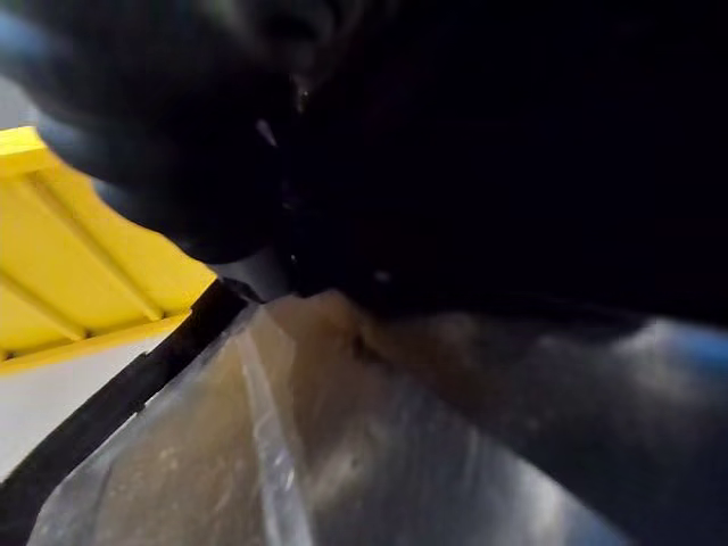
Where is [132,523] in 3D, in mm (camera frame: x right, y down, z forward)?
(-71, 77, 119)

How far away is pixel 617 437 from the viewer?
87 millimetres

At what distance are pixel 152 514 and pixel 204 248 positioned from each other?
0.093m

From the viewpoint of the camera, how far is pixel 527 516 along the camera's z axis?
0.281ft

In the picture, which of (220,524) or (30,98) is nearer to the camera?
(30,98)

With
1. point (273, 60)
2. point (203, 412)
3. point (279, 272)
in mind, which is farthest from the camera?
point (203, 412)

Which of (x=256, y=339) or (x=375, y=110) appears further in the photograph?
(x=256, y=339)

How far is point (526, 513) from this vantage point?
86 millimetres

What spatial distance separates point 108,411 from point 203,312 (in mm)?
64

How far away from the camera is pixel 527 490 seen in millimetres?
93

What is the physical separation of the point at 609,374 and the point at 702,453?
0.035m

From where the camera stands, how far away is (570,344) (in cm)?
9.6

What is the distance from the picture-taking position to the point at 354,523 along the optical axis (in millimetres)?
95

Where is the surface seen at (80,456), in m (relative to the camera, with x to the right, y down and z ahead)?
(-0.120, 0.075, 0.163)

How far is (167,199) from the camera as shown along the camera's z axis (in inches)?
2.49

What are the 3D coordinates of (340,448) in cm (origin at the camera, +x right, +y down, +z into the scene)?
(-0.2, 4.6, 10.6)

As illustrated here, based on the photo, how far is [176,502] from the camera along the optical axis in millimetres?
110

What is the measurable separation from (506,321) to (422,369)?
0.081 feet

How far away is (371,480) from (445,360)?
0.131ft

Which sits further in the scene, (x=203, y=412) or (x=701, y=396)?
(x=203, y=412)

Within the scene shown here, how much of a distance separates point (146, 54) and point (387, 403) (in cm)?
8.8

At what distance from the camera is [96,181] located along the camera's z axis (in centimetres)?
6.4

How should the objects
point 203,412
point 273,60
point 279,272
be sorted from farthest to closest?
point 203,412, point 279,272, point 273,60
